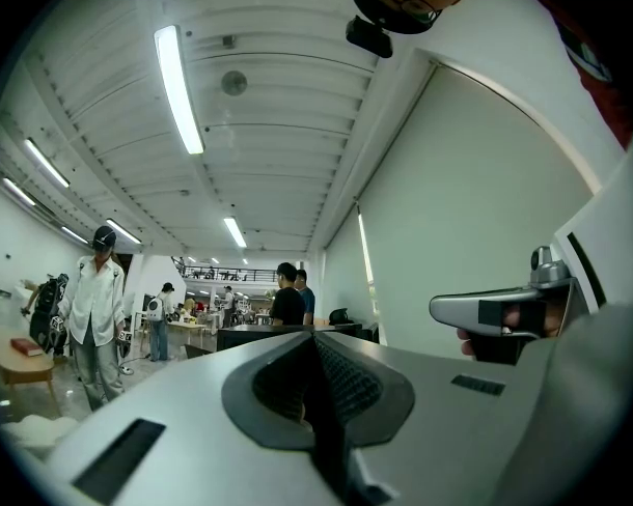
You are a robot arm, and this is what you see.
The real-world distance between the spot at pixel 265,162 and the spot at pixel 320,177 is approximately 84 centimeters.
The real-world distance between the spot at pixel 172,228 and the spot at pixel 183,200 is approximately 139 centimeters.
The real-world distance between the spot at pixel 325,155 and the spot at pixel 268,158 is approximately 76 centimeters.
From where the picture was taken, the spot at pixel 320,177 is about 227 centimeters away.
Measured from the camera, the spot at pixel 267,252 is 418 centimeters away.
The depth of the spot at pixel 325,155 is 190 centimeters.
